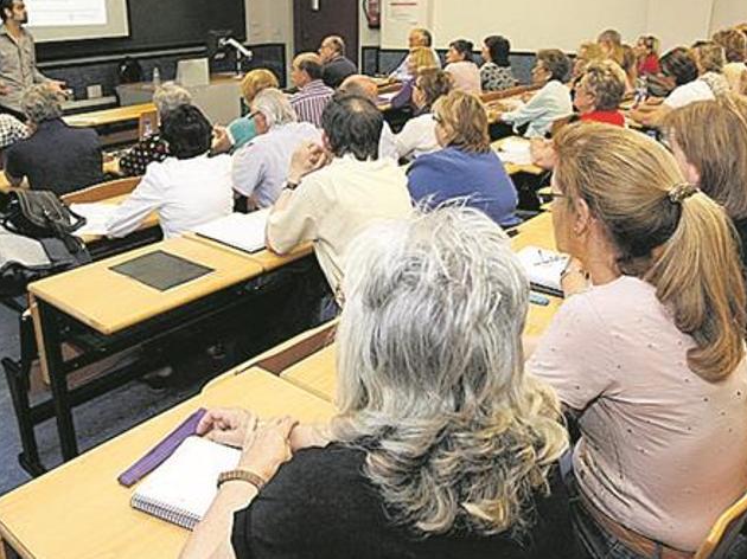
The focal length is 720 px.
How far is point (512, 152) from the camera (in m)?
4.46
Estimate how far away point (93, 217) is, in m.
3.10
